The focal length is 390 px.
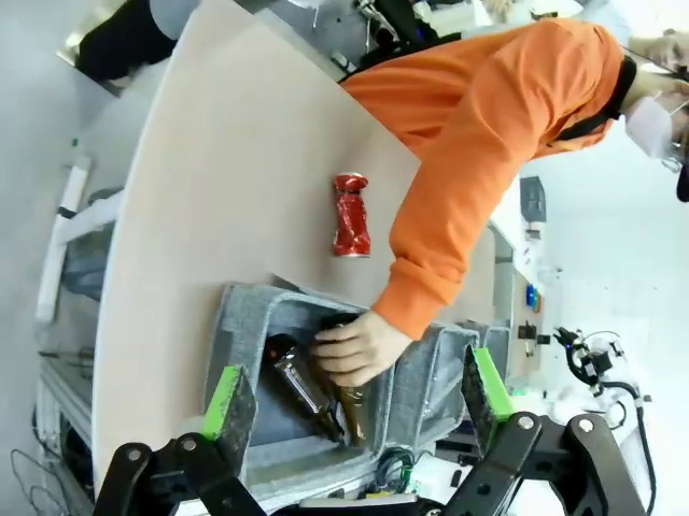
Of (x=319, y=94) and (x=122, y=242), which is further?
(x=319, y=94)

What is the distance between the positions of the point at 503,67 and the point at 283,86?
0.314 m

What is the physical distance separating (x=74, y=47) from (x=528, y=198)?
230.8cm

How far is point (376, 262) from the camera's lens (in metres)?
0.681

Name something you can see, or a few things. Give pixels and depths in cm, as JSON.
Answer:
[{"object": "bare table", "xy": [215, 162], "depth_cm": 42.1}]

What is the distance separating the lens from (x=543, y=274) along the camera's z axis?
2679mm

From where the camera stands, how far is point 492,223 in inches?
53.80

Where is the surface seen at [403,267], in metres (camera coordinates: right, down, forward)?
(0.070, 0.004, 0.471)

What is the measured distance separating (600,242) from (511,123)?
3.477m

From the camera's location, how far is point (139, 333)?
342 mm

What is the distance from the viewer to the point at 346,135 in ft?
2.030

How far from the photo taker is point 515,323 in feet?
6.672

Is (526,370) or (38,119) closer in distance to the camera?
(38,119)

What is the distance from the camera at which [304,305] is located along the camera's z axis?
509 millimetres

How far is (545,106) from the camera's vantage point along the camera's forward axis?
47.9 centimetres

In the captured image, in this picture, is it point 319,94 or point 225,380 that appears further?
point 319,94

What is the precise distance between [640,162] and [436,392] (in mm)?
2693

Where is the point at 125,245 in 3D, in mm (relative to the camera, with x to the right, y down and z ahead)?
(-211, -17, 334)
